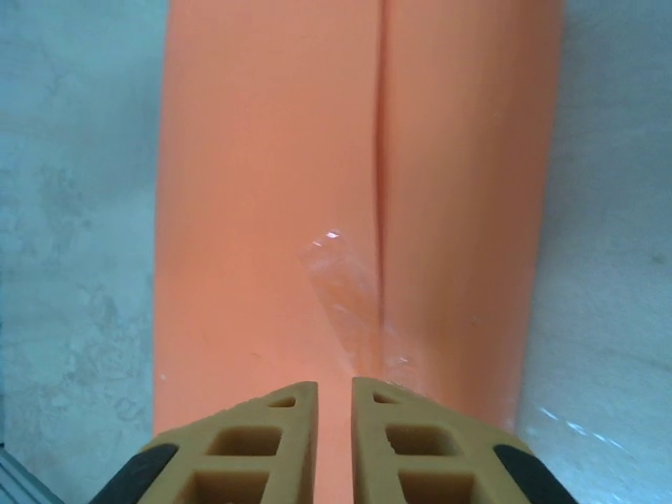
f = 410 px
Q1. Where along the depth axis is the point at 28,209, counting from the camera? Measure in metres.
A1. 0.492 metres

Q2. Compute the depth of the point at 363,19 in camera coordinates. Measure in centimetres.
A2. 11.7 centimetres

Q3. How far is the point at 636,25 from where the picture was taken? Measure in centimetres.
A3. 13.9 centimetres

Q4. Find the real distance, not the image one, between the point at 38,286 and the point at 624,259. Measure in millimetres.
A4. 558 millimetres

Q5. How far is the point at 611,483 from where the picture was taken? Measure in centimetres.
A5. 14.7 centimetres

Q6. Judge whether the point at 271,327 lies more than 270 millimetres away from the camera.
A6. no

